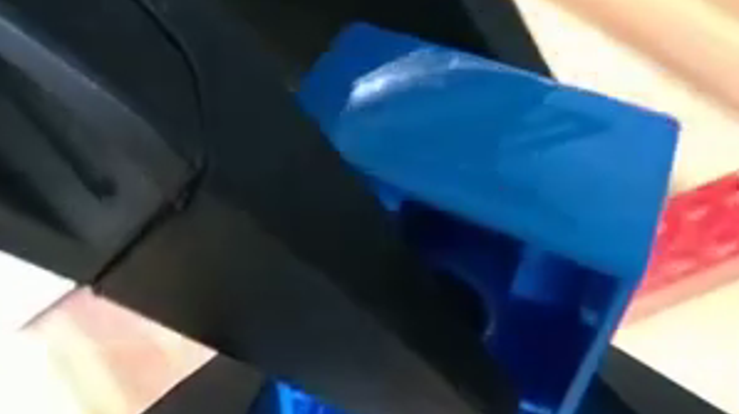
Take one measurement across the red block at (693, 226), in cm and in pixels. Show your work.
True span: about 3.6 cm
Endpoints: (680, 193), (717, 285)
Span in pixels = sqrt((717 - 680)^2 + (285 - 193)^2) = 99 px
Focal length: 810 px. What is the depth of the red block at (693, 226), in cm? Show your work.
Depth = focal length * true span / span in pixels = 810 * 3.6 / 99 = 29.5 cm
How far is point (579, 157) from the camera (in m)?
0.07
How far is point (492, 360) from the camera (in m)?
0.08
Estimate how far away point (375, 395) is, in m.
0.08
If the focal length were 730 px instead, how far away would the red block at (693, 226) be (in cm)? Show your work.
Depth = focal length * true span / span in pixels = 730 * 3.6 / 99 = 26.5 cm
